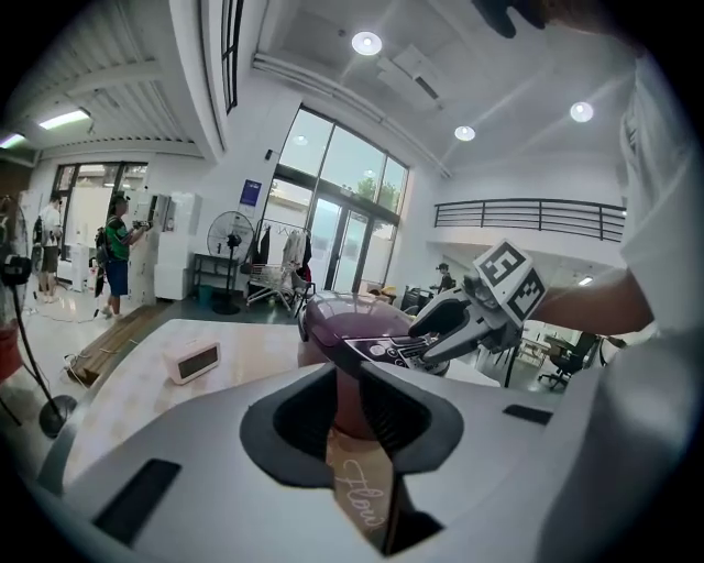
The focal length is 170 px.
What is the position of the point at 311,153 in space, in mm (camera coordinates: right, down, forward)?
(-801, -2897, 3132)

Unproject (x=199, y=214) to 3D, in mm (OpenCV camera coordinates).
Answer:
(-2551, -1166, 2185)

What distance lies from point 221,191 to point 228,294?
5.985 ft

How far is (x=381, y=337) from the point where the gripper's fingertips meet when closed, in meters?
0.160

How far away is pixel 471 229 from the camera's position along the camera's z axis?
3956 mm

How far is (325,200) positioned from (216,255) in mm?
2517

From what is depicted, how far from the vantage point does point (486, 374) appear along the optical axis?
6.043 feet

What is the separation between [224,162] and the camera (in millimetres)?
2179

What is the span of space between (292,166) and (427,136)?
400.7 cm

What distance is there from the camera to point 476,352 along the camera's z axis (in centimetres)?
269.4

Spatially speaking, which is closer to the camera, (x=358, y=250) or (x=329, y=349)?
(x=329, y=349)

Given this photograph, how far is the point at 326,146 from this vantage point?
324.0cm

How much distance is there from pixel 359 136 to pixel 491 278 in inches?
201.78

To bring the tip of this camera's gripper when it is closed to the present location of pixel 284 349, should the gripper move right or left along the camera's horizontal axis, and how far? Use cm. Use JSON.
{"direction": "left", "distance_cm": 22.2}

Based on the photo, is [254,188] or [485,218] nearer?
[254,188]

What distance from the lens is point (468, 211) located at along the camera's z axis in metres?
4.091

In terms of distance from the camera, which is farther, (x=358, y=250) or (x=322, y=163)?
(x=358, y=250)

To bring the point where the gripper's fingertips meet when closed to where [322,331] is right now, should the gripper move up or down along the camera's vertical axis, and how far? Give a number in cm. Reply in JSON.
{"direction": "down", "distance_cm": 3.0}

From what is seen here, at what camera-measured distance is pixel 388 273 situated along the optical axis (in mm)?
4853

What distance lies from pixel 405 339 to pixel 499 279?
0.549ft

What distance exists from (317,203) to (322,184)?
47.4cm

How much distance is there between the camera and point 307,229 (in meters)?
3.472

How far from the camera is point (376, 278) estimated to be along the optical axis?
4.773 m

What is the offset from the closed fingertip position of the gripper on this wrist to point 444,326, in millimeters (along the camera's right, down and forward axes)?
(158, 21, 145)

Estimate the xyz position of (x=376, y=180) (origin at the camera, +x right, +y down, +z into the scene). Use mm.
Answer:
(804, -2810, 4137)

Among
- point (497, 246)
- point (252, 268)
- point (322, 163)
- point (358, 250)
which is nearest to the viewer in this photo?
point (497, 246)

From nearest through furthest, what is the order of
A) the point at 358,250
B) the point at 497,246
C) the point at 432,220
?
1. the point at 497,246
2. the point at 358,250
3. the point at 432,220
